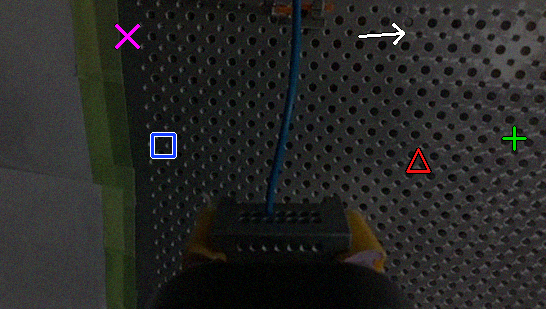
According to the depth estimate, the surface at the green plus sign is 35.7cm from the camera.
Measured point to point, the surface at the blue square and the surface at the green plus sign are 34.3cm apart.
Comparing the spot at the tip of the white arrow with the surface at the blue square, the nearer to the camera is the spot at the tip of the white arrow.
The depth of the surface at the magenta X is 38.6cm.
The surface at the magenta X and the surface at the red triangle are 31.0cm apart.
